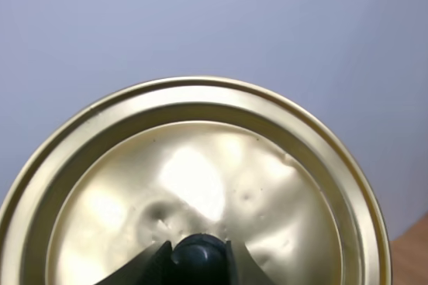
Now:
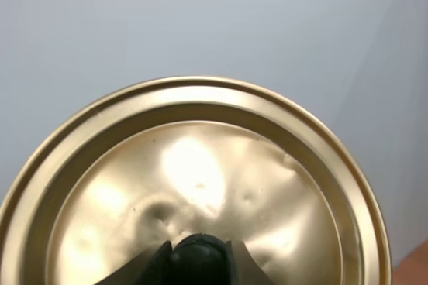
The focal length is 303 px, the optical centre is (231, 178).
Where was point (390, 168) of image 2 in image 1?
[408, 120]
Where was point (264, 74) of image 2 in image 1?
[266, 4]
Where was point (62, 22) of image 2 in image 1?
out of view
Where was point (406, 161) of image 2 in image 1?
[426, 112]
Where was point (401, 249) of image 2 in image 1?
[417, 210]
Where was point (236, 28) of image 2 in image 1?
out of view
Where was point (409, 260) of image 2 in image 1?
[425, 221]
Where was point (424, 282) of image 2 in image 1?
out of view
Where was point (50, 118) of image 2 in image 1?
out of view
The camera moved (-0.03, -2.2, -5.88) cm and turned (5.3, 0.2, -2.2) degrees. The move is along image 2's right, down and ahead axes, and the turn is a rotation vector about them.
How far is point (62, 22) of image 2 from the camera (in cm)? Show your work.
In image 1: out of view, so can't triangulate
Depth ≈ 30.7 cm
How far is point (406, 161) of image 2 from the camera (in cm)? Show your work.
In image 1: (426, 112)
Lens distortion: small
Corrected for the turn = (426, 112) rotated by (-5.3, -0.2, 2.2) degrees = (424, 148)
Disparity in x = 424 - 406 = 18 px
Pixels from centre = 424 - 231 = 193 px
Depth = (focal length · move right - pixels from centre · move ahead) / disparity = (303 · (-0.03) - 193 · (-5.88)) / 18 = (-9.09 - (-1134.84)) / 18 = 1125.75 / 18 = 62.5 cm
